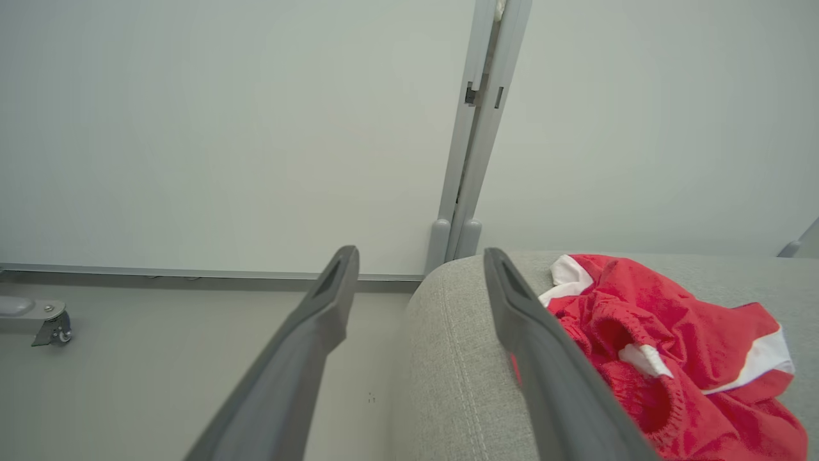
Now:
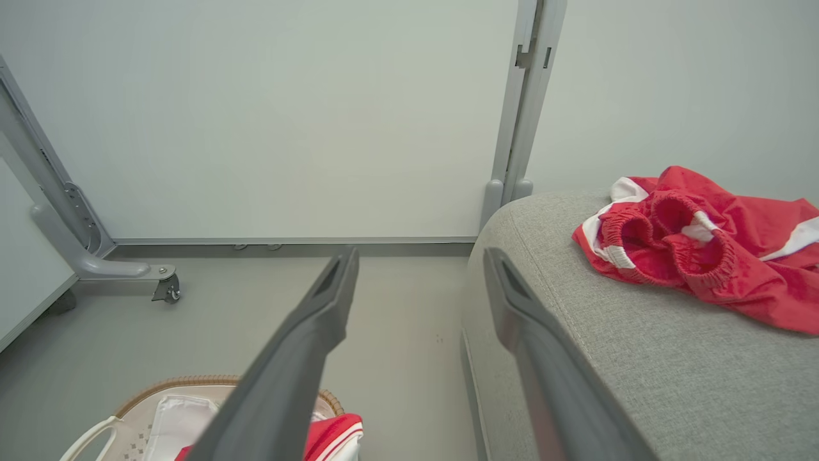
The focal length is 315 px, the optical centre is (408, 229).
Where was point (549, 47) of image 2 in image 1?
[501, 87]
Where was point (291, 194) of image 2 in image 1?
[209, 224]
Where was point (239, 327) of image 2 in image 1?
[136, 381]
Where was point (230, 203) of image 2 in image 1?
[135, 230]
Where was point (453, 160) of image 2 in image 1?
[396, 196]
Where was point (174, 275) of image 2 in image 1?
[63, 313]
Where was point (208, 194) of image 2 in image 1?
[108, 220]
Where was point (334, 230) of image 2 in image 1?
[261, 264]
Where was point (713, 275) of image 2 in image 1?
[657, 435]
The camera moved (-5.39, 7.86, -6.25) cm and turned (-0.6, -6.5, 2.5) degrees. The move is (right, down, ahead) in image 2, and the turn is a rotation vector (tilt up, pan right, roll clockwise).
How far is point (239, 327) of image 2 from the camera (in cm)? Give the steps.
Same point in image 1: (136, 381)
Lens distortion: too large to triangulate
Depth ≈ 65.4 cm
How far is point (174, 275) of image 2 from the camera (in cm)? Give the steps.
Same point in image 1: (63, 313)
Lens distortion: too large to triangulate
Depth ≈ 69.7 cm
